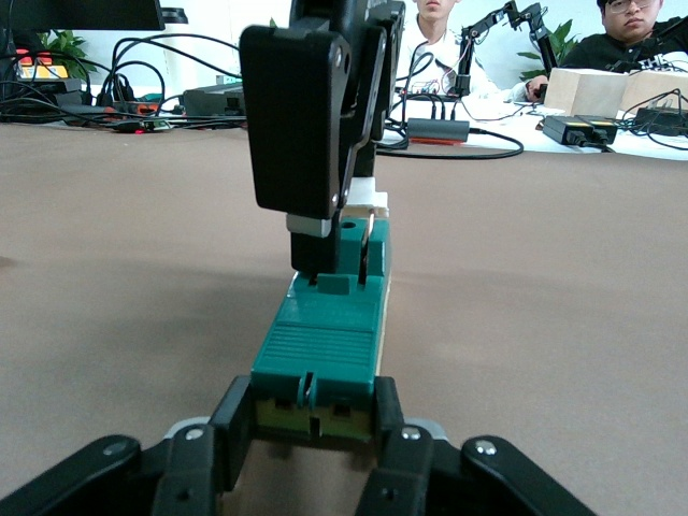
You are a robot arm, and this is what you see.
### Straight-line distance, the point at (493, 201) to the load switch @ (324, 350)? No need to be exact. Use a full sentence.
The load switch @ (324, 350) lies at a distance from the point at (493, 201) of about 0.29 meters.

### what is distance of the point at (657, 460) to the camera
No need to be exact. Use a full sentence.
Relative to the camera, the point at (657, 460) sits at a depth of 0.15 meters.

### So which is further, the point at (661, 187) or the load switch @ (324, 350)? Use a full sentence.
Of the point at (661, 187) and the load switch @ (324, 350), the more remote from the camera is the point at (661, 187).

### Tell me the distance from the camera to the point at (307, 102). No need to be exact. Use a full sentence.
From the lens, the point at (307, 102) is about 0.14 meters away.

### Tell me how far into the scene the point at (387, 450) sits, measured from the camera. No need to be exact. Use a full sentence.
From the viewpoint of this photo, the point at (387, 450) is 0.11 meters away.

